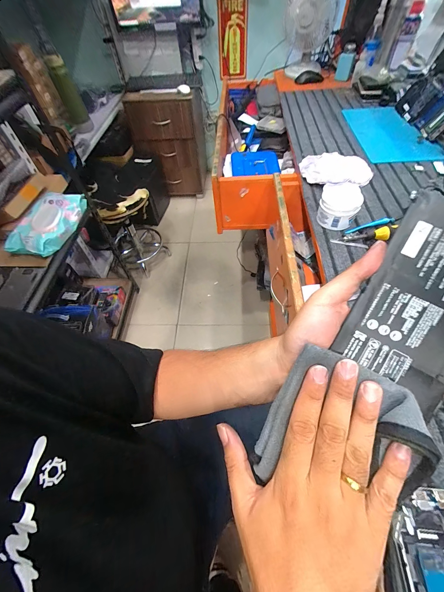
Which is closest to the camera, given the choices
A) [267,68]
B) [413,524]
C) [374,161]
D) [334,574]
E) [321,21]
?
[334,574]

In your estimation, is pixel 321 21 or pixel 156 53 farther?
pixel 156 53

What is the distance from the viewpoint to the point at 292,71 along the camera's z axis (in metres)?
1.11

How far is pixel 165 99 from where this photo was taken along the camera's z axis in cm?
147.3

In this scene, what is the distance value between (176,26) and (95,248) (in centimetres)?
130.6

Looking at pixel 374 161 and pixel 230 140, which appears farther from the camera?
pixel 230 140

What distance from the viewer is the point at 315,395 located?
19.1cm

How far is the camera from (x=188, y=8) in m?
1.31

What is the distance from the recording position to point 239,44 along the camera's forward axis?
5.048 ft

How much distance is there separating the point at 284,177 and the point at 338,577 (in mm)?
752

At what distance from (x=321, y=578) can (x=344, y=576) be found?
0.01 meters

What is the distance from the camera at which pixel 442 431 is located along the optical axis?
0.30 metres

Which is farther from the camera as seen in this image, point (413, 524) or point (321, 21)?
point (321, 21)

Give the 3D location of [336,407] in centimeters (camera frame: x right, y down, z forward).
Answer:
(8.6, 8.4, 18.5)

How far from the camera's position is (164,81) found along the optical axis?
149.7cm

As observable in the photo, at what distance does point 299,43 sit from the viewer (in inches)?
41.30

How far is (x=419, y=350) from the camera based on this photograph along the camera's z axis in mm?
192

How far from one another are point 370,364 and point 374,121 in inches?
36.94

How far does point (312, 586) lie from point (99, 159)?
203.7 cm

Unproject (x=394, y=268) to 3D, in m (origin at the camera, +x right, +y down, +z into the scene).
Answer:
(0.136, -0.022, 0.195)

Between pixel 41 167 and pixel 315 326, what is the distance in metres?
1.18

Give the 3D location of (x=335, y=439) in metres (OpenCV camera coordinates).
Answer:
(0.083, 0.105, 0.179)

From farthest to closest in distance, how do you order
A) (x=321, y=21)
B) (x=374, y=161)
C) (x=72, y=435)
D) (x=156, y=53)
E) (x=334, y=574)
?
(x=156, y=53)
(x=321, y=21)
(x=374, y=161)
(x=72, y=435)
(x=334, y=574)
